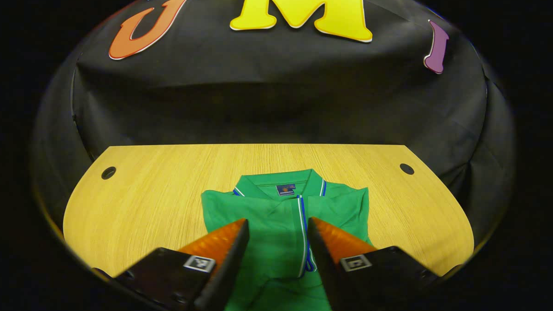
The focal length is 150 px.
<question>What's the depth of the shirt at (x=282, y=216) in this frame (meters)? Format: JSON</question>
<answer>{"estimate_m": 0.202}</answer>
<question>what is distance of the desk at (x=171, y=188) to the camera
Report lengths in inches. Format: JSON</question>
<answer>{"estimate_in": 9.3}</answer>
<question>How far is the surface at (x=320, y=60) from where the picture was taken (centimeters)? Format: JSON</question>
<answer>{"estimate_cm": 23.4}</answer>
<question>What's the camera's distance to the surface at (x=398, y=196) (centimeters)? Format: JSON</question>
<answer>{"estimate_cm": 21.1}</answer>
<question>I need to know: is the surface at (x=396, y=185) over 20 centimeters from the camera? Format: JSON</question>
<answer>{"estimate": true}</answer>
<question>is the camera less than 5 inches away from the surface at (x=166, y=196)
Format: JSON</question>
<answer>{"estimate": false}</answer>
